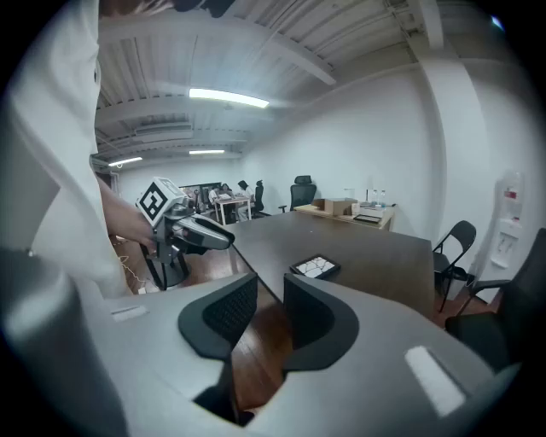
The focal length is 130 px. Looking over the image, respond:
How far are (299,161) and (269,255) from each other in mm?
2185

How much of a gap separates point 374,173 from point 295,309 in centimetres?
187.6

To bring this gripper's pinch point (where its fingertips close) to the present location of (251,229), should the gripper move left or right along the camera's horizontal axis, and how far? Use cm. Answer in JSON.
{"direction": "left", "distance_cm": 13.9}

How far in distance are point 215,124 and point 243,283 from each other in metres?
3.764

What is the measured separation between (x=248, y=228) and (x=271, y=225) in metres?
0.158

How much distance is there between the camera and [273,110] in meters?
2.373

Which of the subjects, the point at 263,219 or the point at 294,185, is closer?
the point at 263,219

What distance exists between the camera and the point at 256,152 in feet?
11.056

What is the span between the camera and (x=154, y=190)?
174mm

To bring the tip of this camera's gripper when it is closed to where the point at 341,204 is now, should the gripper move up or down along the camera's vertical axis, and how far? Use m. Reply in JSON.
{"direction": "up", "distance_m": 0.156}

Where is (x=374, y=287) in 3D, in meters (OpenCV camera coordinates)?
(0.295, 0.208, 0.297)

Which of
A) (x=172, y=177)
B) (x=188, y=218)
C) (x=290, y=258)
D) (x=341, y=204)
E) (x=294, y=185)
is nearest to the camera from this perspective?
(x=188, y=218)

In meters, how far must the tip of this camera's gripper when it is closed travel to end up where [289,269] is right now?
0.346

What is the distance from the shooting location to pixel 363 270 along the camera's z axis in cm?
37.2

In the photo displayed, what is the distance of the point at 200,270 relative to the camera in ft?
4.439

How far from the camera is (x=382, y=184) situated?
129.4 cm

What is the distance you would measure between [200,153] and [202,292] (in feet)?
15.059

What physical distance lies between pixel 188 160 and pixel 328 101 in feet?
14.268

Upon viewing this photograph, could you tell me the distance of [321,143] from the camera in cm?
184.4

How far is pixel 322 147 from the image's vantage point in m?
1.850

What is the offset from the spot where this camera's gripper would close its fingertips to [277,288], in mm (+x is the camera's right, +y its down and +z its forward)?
(18, 150, 229)

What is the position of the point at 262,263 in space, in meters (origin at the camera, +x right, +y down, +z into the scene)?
(-0.043, 0.175, 0.467)

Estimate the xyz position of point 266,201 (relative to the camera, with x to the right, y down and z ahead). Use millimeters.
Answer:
(-192, -393, 3411)

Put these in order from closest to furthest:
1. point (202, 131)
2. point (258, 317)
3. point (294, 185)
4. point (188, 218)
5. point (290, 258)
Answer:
point (188, 218) < point (290, 258) < point (258, 317) < point (294, 185) < point (202, 131)

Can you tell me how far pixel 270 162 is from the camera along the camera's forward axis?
116.35 inches

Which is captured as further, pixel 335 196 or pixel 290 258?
pixel 335 196

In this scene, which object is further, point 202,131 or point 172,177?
point 172,177
